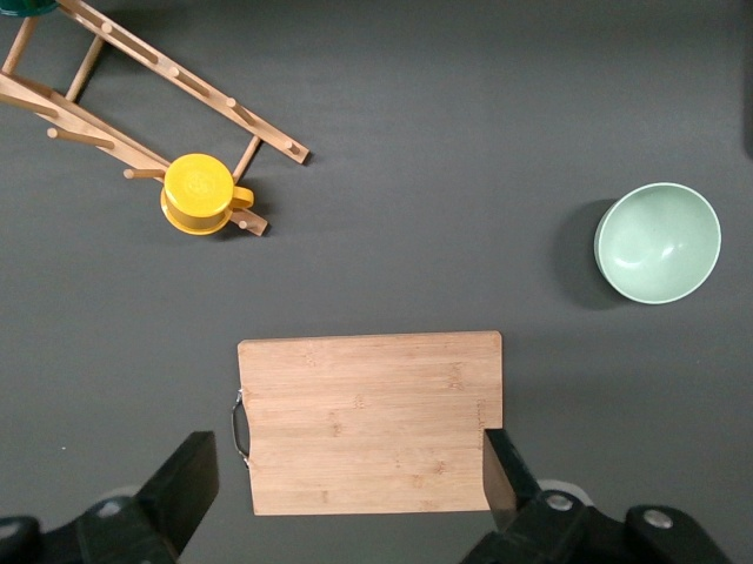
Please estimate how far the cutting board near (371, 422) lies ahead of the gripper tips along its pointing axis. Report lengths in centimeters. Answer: 40.8 cm
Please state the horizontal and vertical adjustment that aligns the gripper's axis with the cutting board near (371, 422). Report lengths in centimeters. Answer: 0.2 cm left and 14.8 cm down
